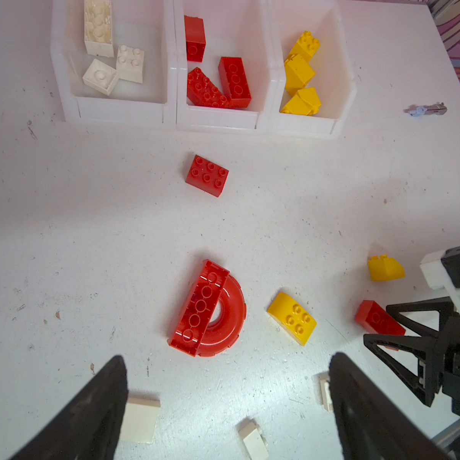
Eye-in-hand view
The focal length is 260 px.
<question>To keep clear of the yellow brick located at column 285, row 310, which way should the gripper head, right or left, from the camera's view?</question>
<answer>left</answer>
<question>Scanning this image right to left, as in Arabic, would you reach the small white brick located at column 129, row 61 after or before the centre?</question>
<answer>after</answer>
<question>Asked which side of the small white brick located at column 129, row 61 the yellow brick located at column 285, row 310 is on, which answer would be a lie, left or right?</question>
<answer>left</answer>
